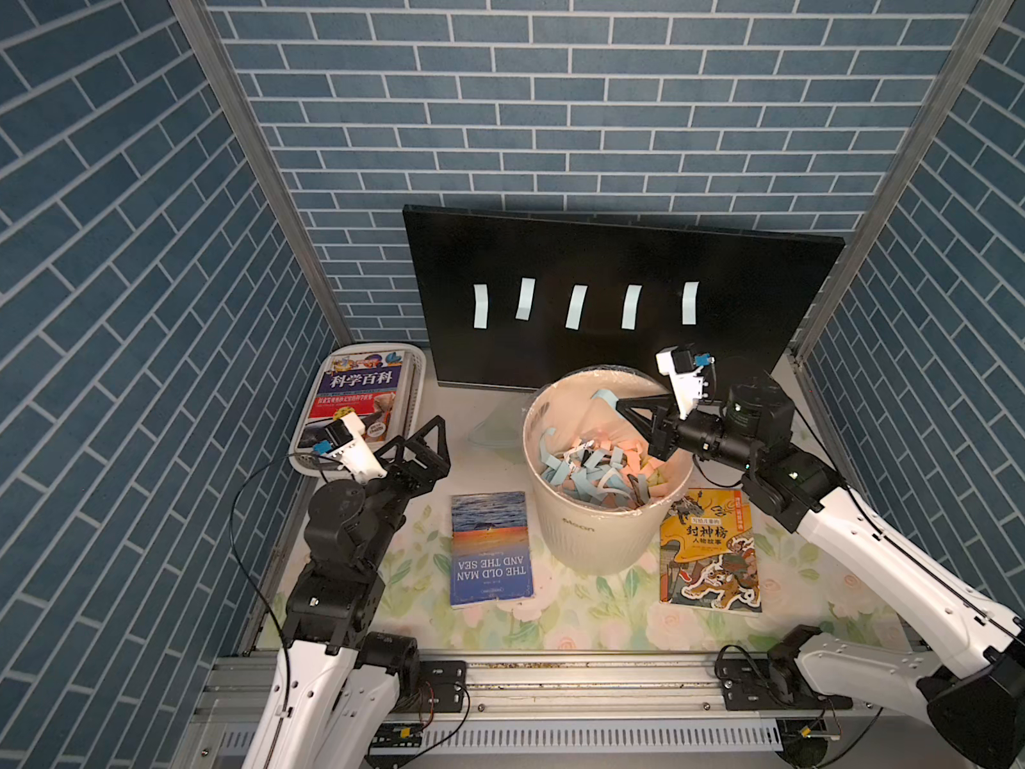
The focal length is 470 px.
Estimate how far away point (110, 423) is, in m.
0.583
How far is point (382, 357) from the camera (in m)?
1.051
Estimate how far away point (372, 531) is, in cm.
52.2
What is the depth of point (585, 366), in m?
0.789
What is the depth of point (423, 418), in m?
1.078
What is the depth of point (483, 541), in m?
0.892
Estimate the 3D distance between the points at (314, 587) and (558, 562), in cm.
47.4
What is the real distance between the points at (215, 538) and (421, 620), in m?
0.360
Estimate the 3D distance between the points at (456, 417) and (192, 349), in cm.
50.3
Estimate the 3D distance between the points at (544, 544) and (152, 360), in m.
0.674
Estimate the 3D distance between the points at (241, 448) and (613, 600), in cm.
71.3
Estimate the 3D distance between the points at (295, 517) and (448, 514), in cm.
33.7
